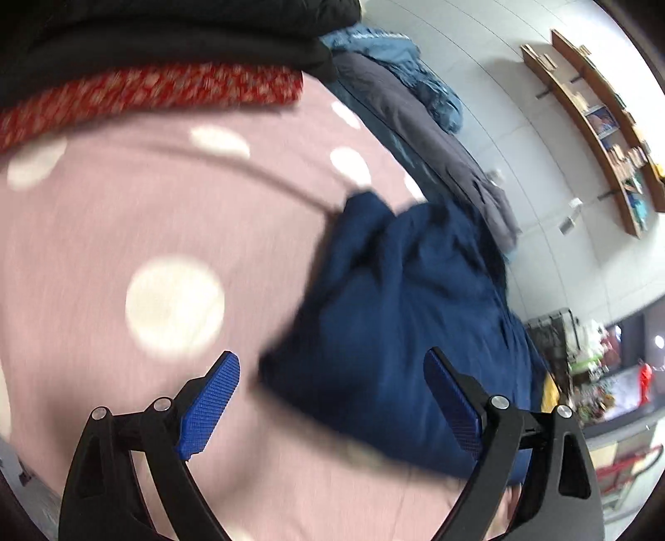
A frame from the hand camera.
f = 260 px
Relative to the camera, the surface at <273, 326> sits at a depth of 20 cm.
The real-world distance between the surface at <283, 160> and the surface at <370, 366> is approximately 23 cm.
For the surface at <443, 241> versus the surface at <370, 366>, closer to the camera is the surface at <370, 366>.
The distance from the camera to the surface at <339, 85> is 94 cm.
The surface at <530, 232> appears at a camera distance of 116 cm.
